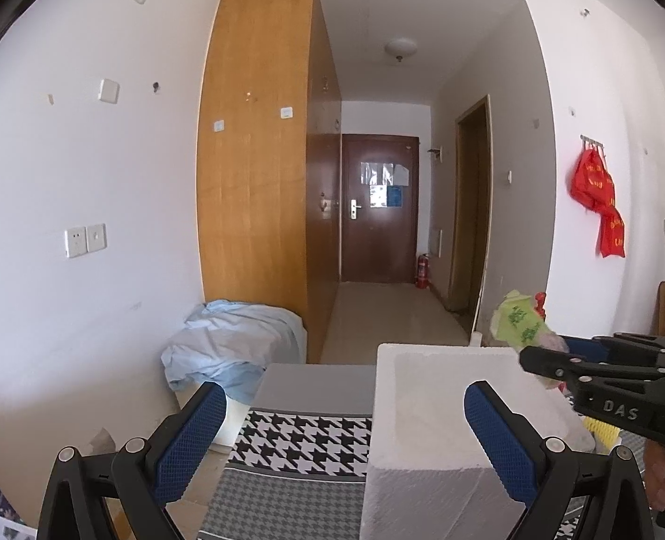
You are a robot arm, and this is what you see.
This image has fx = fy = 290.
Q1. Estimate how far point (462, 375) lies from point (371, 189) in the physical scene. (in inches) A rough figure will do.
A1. 145 in

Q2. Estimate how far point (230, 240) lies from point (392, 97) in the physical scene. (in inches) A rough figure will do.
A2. 123 in

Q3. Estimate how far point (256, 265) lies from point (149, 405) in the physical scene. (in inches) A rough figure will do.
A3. 34 in

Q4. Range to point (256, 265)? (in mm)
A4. 1444 mm

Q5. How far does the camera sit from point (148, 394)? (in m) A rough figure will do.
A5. 0.94 m

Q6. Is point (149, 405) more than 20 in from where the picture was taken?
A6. yes

